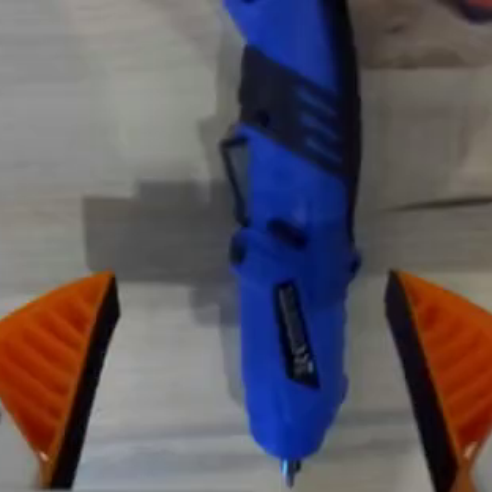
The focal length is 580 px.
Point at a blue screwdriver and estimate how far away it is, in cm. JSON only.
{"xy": [292, 142], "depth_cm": 21.3}
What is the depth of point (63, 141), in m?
0.24
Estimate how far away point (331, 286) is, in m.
0.23
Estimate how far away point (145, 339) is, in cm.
28.3
